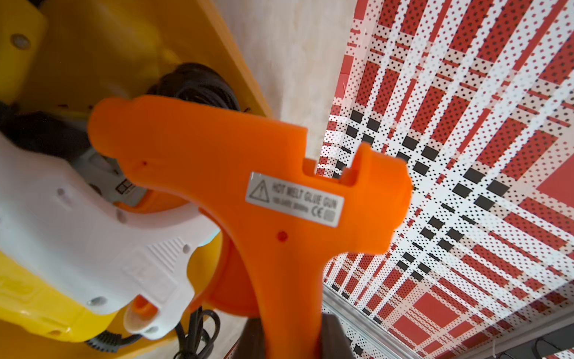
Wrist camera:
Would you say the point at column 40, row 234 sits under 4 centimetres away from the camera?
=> No
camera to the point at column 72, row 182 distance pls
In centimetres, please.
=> 8 centimetres
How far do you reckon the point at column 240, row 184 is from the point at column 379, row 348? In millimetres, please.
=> 783 millimetres
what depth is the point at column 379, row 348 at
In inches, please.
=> 26 inches
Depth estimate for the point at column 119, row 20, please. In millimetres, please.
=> 121 millimetres
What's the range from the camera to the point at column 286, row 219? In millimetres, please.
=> 71 millimetres
